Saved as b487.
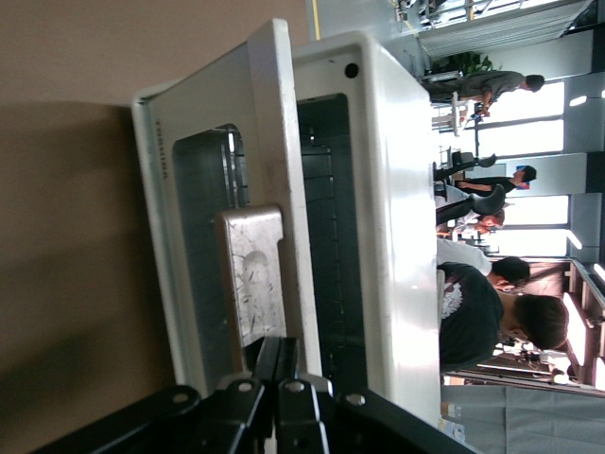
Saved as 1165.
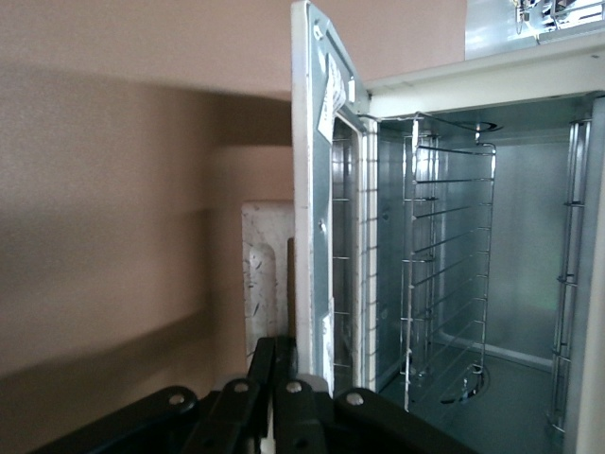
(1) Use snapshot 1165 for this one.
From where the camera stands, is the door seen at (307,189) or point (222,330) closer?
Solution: Going with the door seen at (307,189).
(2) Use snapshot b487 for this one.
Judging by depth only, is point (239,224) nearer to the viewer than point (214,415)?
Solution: No
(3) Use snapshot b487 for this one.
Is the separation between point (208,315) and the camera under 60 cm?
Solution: Yes
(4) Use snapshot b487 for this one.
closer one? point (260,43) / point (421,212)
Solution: It's point (260,43).
